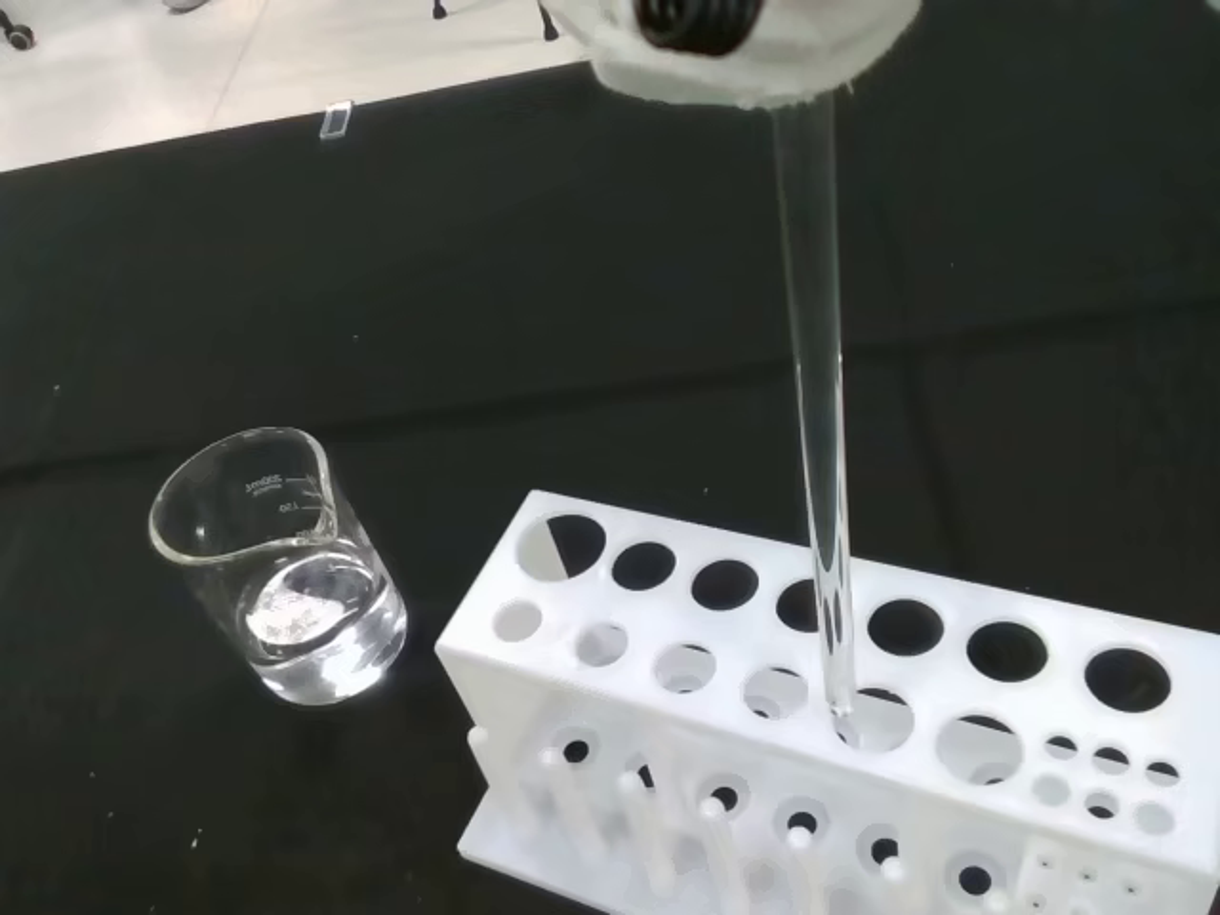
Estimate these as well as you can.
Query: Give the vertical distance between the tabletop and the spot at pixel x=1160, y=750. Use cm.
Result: 8.8 centimetres
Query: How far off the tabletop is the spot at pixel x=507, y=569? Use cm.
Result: 8.8 centimetres
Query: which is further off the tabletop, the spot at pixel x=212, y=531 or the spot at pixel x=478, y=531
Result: the spot at pixel x=212, y=531
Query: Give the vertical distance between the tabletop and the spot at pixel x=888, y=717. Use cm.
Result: 7.7 centimetres
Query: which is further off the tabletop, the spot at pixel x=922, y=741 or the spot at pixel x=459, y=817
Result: the spot at pixel x=922, y=741
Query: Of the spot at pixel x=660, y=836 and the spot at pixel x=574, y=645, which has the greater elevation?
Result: the spot at pixel x=574, y=645
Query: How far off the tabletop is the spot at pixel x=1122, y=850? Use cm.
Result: 8.7 centimetres
